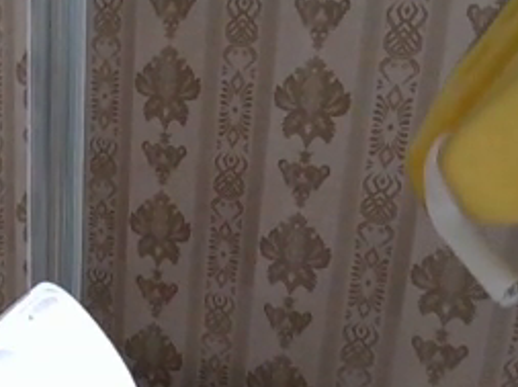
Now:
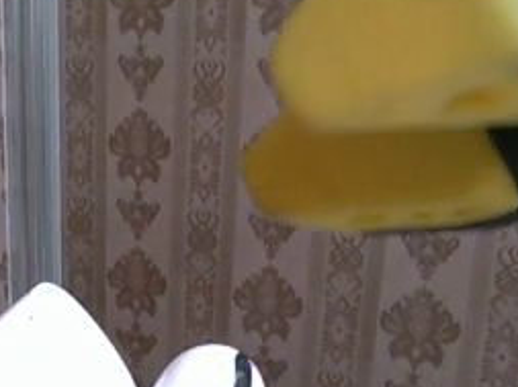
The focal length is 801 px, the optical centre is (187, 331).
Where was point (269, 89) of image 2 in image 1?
[306, 28]
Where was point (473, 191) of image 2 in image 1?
moved
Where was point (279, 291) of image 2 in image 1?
[307, 241]
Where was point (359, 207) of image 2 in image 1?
moved
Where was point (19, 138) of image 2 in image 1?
[43, 74]
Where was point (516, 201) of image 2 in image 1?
moved
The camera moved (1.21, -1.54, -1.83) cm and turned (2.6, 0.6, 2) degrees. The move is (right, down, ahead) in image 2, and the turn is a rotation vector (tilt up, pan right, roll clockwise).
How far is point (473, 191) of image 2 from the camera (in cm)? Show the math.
Match in image 1: it moved, so can't triangulate
Depth by eye ≈ 17.8 cm
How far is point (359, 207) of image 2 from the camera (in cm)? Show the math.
Match in image 1: it moved, so can't triangulate
Depth by eye ≈ 17.7 cm
